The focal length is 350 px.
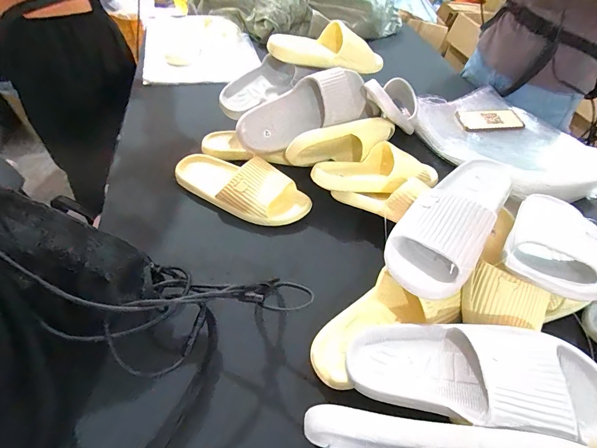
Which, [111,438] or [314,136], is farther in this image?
[314,136]

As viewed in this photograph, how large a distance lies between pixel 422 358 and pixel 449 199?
19.6 cm

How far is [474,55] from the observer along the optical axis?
0.971 m

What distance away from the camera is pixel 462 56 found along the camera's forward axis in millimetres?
2294

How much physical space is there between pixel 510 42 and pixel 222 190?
2.724 feet

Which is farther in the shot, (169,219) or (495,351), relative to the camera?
(169,219)

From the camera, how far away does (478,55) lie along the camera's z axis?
969 mm

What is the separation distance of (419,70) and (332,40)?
66.6cm

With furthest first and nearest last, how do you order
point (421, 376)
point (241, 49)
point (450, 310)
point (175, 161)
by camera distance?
point (241, 49), point (175, 161), point (450, 310), point (421, 376)

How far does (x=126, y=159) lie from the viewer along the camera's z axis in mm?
749

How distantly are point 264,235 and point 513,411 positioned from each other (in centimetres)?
42.4

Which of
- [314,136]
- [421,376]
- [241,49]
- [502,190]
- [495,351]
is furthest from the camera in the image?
[241,49]

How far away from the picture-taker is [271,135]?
635 millimetres

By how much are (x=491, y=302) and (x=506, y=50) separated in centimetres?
80.6

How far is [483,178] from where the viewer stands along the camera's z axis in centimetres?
50.5

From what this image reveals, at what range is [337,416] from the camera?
1.114ft

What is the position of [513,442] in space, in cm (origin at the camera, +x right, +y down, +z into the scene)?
(18.0, 18.3, 27.5)

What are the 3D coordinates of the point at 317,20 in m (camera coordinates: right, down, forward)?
(0.071, -0.704, 1.198)

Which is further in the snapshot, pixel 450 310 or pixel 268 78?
pixel 268 78

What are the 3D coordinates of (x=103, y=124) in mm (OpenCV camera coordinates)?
(-533, -275, 1012)

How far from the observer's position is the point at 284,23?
1138 mm

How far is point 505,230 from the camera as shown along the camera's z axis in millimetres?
479

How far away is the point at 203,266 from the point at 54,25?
745 millimetres
